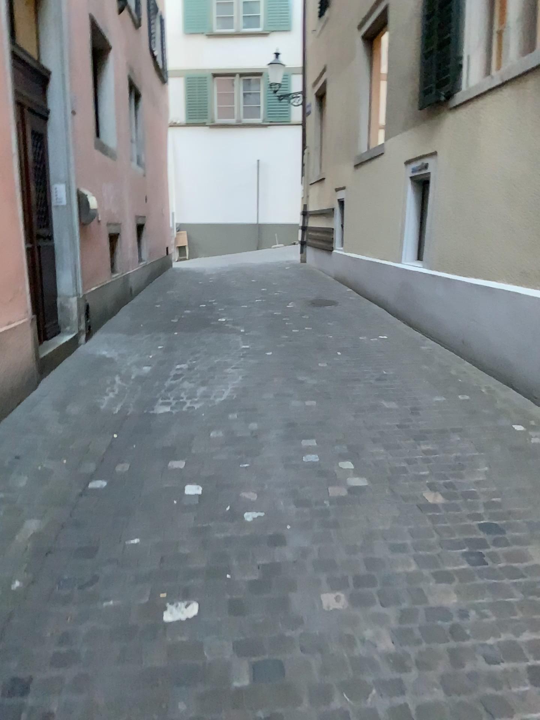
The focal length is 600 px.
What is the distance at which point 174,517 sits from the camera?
279 centimetres

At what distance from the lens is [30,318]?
4.27 meters

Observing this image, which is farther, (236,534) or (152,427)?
(152,427)

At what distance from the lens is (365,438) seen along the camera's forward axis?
3.64m

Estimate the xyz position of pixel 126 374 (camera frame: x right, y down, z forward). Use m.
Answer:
(-1.18, 0.18, 4.95)

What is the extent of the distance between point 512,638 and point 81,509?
1921 millimetres

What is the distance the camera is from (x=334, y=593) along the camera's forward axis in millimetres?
2234

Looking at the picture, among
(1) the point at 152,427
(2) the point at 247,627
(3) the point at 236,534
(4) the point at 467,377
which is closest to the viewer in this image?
(2) the point at 247,627

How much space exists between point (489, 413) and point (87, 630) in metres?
2.98

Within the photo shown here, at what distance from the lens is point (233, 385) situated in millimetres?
4715

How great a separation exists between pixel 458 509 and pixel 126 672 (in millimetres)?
1660

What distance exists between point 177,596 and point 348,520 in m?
0.88

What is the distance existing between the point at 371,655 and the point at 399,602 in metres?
0.29

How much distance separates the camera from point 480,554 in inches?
96.7

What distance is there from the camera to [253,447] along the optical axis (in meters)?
3.57

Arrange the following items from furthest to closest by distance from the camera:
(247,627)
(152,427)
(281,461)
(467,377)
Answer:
(467,377) → (152,427) → (281,461) → (247,627)

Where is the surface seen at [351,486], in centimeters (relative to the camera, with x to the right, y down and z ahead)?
(42, 69, 306)

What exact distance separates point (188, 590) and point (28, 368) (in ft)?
7.99

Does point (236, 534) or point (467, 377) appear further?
point (467, 377)

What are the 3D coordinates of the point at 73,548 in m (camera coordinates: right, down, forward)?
(-0.83, 0.83, 2.54)

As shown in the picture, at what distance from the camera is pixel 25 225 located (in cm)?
422

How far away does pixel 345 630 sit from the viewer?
6.72ft
